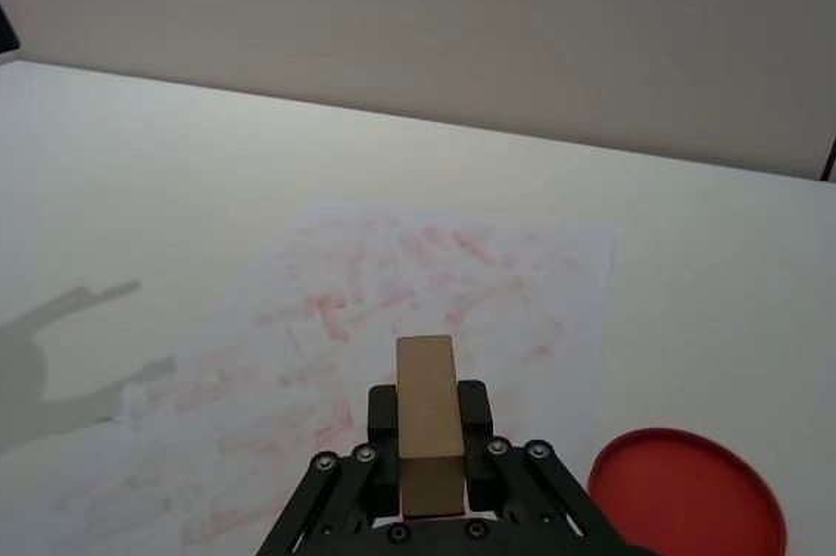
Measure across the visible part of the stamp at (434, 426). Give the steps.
Physical size ≈ 1.7 cm
Edges: (397, 427), (462, 426)
Size in pixels = √((462 - 397)² + (427 - 426)²) = 65 px
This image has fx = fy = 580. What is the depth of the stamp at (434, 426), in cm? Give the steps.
Depth = focal length · physical size / size in pixels = 580 · 1.7 / 65 = 15.2 cm
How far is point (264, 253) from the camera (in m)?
0.355
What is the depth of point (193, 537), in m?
0.225
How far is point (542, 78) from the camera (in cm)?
48.6
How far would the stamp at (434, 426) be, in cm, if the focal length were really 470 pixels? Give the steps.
Depth = focal length · physical size / size in pixels = 470 · 1.7 / 65 = 12.3 cm
